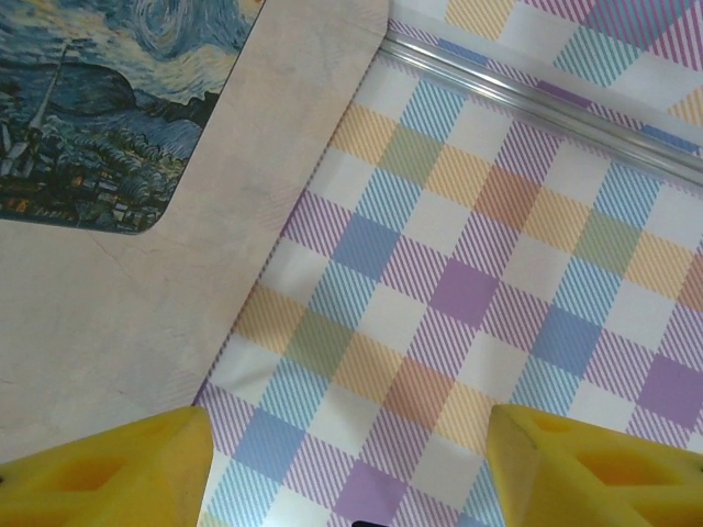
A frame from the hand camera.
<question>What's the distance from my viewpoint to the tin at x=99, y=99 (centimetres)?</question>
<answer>The tin at x=99, y=99 sits about 11.8 centimetres away.</answer>
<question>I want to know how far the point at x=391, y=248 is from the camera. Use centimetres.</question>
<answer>I'd say 71.3 centimetres.</answer>
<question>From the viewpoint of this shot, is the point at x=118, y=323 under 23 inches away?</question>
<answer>yes</answer>
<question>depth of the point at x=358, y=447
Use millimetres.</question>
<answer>Around 671 millimetres.</answer>
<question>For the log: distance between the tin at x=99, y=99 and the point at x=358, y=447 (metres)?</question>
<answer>Roughly 0.650 metres in a straight line.</answer>
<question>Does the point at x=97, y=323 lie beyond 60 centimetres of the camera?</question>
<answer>no</answer>
